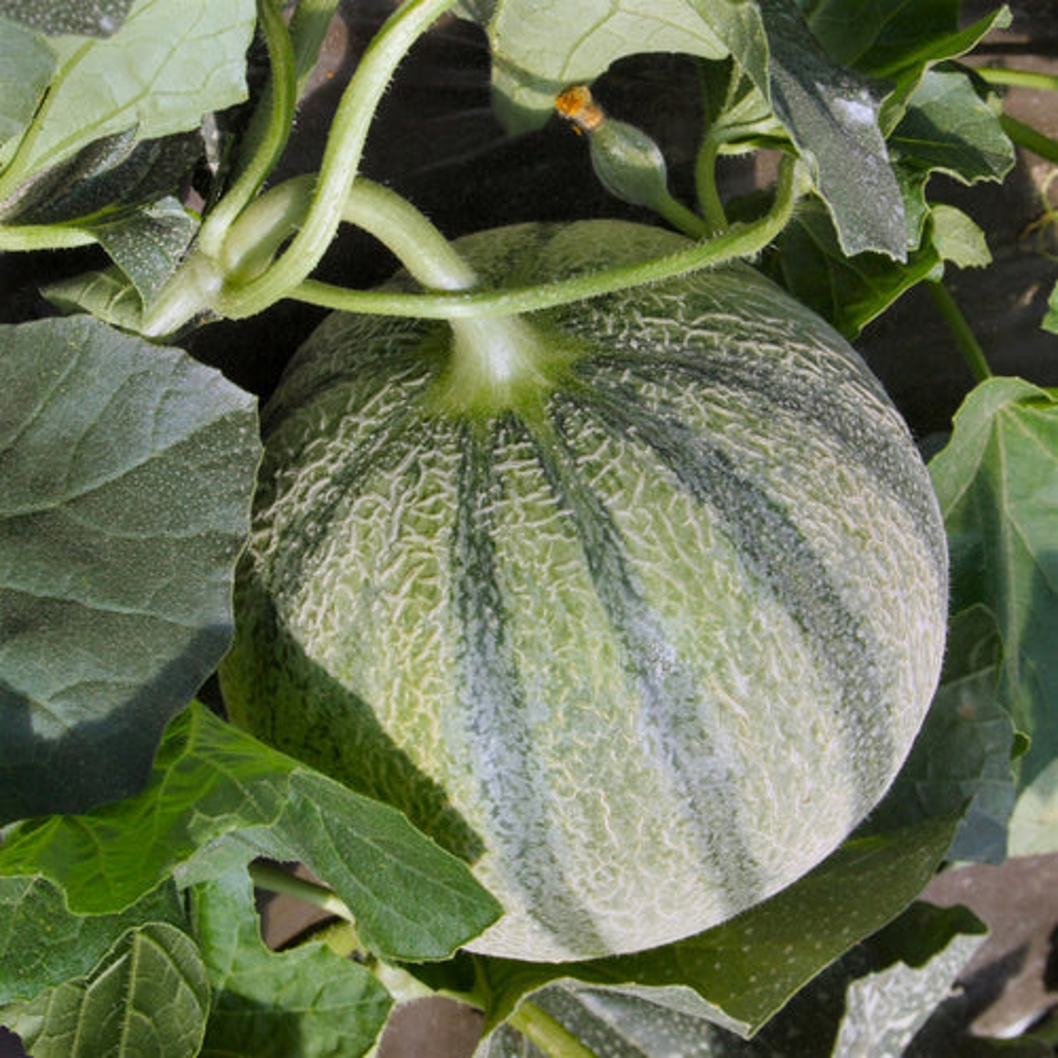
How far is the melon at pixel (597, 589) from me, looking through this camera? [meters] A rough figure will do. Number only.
0.45
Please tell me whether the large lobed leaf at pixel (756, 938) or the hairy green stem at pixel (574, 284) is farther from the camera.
large lobed leaf
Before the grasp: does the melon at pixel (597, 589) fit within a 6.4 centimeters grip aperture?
no
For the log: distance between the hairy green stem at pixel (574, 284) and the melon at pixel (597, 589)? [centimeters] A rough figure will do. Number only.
6
